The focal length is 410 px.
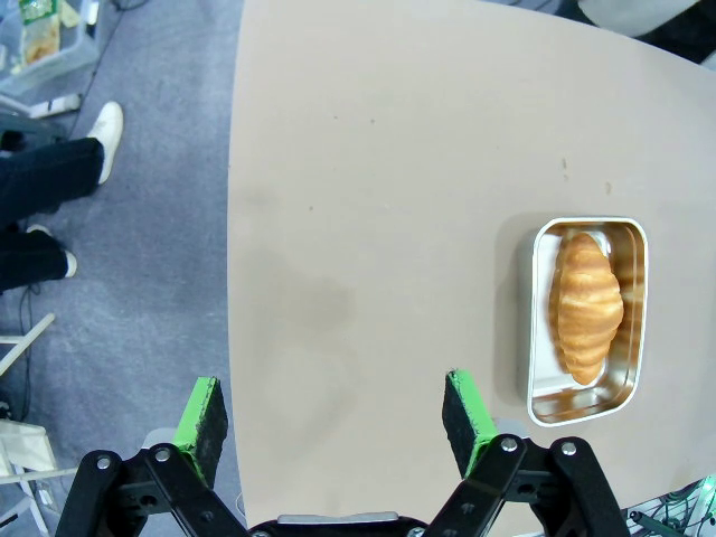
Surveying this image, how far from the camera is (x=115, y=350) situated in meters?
1.250

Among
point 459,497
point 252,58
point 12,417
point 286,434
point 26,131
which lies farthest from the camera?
point 12,417

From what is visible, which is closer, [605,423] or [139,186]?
[605,423]

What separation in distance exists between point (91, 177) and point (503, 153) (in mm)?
1220

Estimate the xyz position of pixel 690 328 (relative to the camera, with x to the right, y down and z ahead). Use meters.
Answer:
(0.416, 0.062, 0.368)

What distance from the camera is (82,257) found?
1210mm

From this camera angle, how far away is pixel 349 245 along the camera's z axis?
1.176 feet

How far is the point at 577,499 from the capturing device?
2.96 inches

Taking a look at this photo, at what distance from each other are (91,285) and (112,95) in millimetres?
668

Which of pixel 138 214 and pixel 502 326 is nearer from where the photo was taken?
pixel 502 326

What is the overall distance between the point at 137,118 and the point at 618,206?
4.427ft

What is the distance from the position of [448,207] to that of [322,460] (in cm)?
27.5

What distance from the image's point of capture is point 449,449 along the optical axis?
1.249 feet

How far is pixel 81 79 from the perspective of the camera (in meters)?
1.137

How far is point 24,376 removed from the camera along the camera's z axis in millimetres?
1267

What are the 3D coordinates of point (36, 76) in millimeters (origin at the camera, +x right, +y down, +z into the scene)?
(-1225, -786, 1108)

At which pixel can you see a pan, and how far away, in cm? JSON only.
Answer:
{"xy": [582, 406], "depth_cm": 34.9}

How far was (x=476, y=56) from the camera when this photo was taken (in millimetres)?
339
